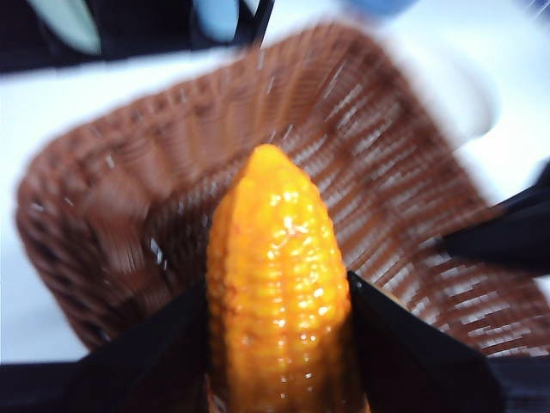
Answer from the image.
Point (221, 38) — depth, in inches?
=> Roughly 19.2 in.
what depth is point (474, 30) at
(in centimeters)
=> I'd say 72.7 cm.
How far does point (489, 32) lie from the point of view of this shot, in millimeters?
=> About 740 mm.
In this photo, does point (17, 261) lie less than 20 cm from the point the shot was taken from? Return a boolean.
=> False
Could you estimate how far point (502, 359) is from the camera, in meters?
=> Close to 0.058 m.
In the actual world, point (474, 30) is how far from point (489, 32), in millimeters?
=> approx 37 mm
